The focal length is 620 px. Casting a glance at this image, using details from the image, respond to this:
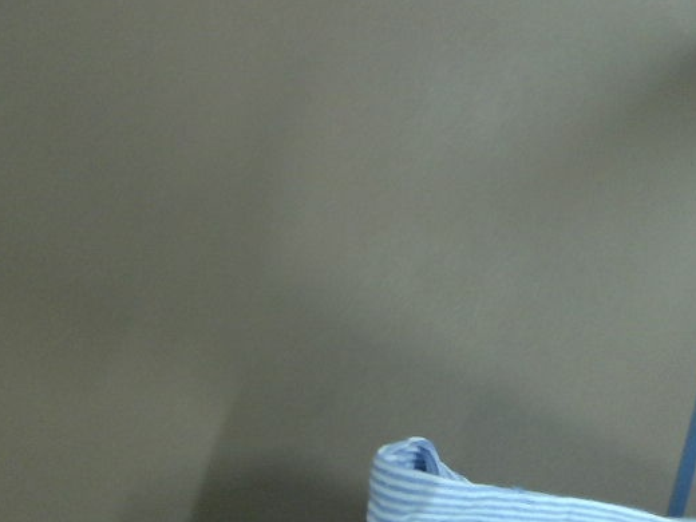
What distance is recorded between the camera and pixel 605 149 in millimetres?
300

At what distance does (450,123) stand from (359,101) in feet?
0.14

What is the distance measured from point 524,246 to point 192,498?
168 millimetres

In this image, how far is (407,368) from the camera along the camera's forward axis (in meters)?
0.24

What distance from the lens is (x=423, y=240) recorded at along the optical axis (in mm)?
253

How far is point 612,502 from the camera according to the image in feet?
0.88

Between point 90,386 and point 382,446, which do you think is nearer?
point 90,386

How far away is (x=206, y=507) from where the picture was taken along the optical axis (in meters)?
0.21

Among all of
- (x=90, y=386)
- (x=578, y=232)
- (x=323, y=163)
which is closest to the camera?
(x=90, y=386)

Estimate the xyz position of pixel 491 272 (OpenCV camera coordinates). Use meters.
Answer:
(0.060, 0.005, 0.264)

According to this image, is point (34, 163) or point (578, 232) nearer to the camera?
point (34, 163)

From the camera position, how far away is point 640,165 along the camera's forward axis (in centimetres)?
30.7

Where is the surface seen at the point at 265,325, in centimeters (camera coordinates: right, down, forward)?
(-3.0, 2.3, 22.3)

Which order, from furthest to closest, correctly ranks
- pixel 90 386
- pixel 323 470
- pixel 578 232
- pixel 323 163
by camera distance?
pixel 578 232 → pixel 323 163 → pixel 323 470 → pixel 90 386

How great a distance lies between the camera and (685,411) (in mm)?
295

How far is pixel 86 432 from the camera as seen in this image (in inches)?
7.67

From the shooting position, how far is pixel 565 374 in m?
0.27

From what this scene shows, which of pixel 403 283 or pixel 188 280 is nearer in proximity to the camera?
pixel 188 280

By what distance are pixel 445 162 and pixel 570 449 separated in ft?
0.43

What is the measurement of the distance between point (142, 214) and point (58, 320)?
44 mm

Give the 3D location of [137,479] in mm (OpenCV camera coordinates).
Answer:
(-68, 71, 199)

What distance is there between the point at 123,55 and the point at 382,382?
15.1cm

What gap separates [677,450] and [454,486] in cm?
14.4
